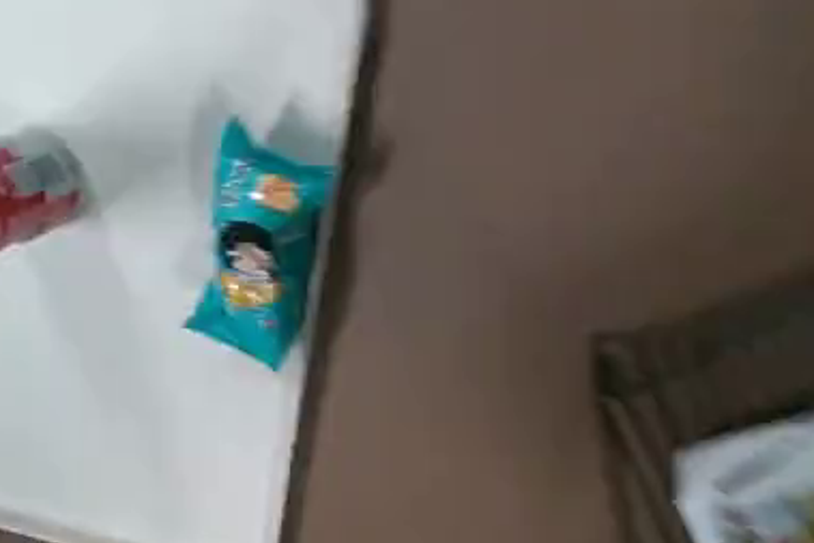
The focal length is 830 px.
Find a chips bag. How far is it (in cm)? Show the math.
Pixel: (271, 198)
Edge pixels: (236, 349), (277, 156)
Span in the image = √((277 - 236)² + (349 - 156)²) = 197 px
True span ≈ 9.2 cm
Depth = focal length · true span / span in the image = 830 · 9.2 / 197 = 38.8 cm
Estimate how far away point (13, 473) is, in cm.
47.6
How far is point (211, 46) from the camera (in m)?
0.376
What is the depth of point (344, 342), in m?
0.422
